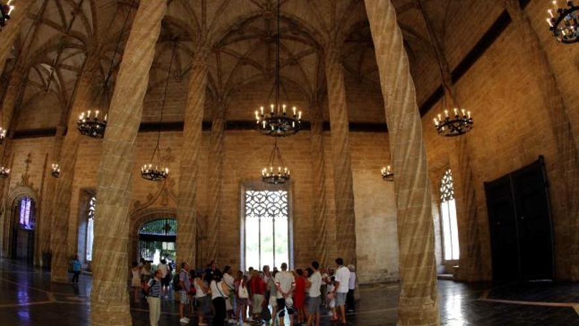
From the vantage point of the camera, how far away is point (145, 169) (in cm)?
1931

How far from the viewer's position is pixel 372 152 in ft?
77.0

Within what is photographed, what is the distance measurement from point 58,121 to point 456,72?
22.2 meters

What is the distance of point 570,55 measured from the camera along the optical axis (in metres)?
11.4

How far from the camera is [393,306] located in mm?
11664

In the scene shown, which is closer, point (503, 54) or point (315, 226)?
point (503, 54)

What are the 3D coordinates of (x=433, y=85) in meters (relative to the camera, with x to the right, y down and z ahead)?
(7.01, -3.78, 20.28)

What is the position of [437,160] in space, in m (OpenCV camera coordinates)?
(7.21, -0.13, 20.20)

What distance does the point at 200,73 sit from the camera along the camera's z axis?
52.0 feet

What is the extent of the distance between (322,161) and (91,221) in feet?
45.0

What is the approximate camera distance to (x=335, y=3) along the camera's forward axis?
57.9 feet

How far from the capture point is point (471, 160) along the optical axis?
1731cm

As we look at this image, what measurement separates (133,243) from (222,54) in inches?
436

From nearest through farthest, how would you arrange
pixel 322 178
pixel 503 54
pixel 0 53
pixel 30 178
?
pixel 0 53 → pixel 503 54 → pixel 322 178 → pixel 30 178

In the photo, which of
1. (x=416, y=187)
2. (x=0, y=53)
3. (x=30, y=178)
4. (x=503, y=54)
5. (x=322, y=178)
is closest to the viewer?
(x=416, y=187)

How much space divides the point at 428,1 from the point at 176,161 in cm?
1500

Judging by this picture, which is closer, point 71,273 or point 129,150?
point 129,150

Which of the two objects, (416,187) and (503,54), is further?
(503,54)

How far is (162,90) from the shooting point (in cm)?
2452

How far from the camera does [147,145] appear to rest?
23500 mm

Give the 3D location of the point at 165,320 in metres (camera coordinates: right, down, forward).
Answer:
(-3.03, 3.84, 10.15)

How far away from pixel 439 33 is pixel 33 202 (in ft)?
79.7

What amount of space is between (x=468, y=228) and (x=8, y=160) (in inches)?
1020
